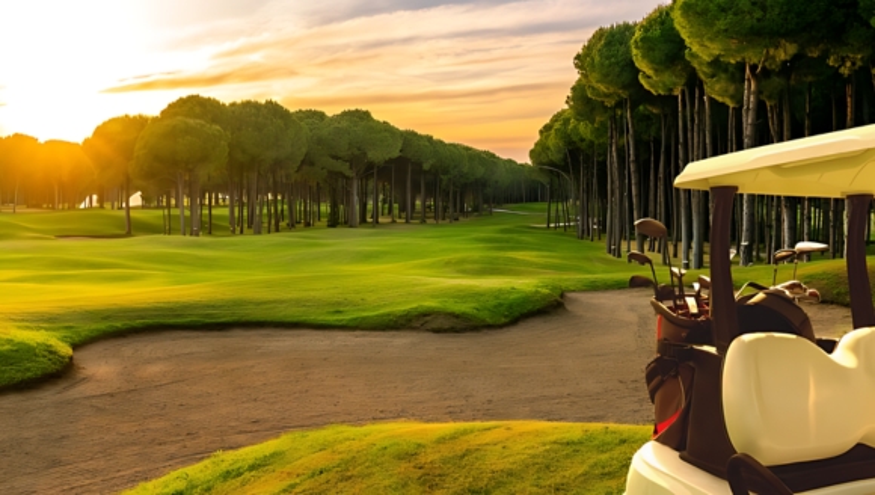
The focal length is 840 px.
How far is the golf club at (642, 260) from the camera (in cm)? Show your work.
Edges: (627, 254), (658, 295)
Actual span ~ 34.0 cm
Apparent span = sqrt((658 - 627)**2 + (295 - 254)**2) = 51 px
Distance = focal length * actual span / apparent span = 840 * 34.0 / 51 = 560.0 cm
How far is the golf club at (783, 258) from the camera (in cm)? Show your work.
Edges: (795, 252), (772, 284)
Actual span ~ 28.7 cm
Apparent span = sqrt((795 - 772)**2 + (284 - 252)**2) = 39 px
Distance = focal length * actual span / apparent span = 840 * 28.7 / 39 = 618.2 cm
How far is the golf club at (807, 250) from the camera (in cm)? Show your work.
Edges: (793, 277), (829, 245)
Actual span ~ 31.3 cm
Apparent span = sqrt((829 - 793)**2 + (277 - 245)**2) = 48 px
Distance = focal length * actual span / apparent span = 840 * 31.3 / 48 = 547.8 cm
